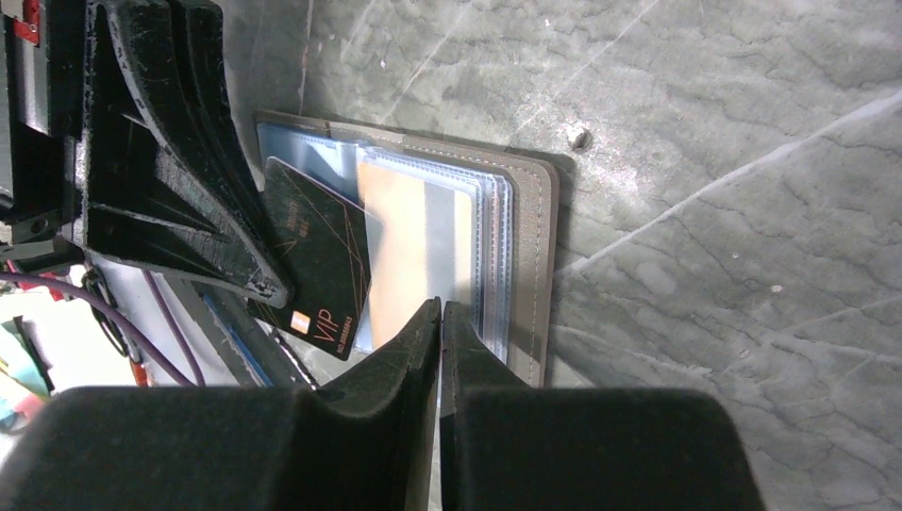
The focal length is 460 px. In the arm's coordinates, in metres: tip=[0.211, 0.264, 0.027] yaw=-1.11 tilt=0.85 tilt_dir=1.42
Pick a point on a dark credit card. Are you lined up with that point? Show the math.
Dark credit card: at (320, 250)
Going straight down, the gripper lands at: (475, 292)
Offset right in the image ~ -0.067 m
Offset up in the image ~ 0.002 m
Image right, in the arm's axes = (cos(yaw), sin(yaw)) = (cos(-1.11), sin(-1.11)) = (0.445, -0.896)
Image up, in the arm's axes = (-sin(yaw), cos(yaw)) = (0.896, 0.445)
Move = offset right * image right + offset up * image up = -0.067 * (0.445, -0.896) + 0.002 * (0.896, 0.445) = (-0.028, 0.061) m
New position = tip + move = (0.211, 0.264) + (-0.028, 0.061) = (0.183, 0.325) m
Distance to move = sqrt((-0.028)**2 + 0.061**2) = 0.067 m
Lined up (within 0.02 m)? 0.067 >= 0.02, so no
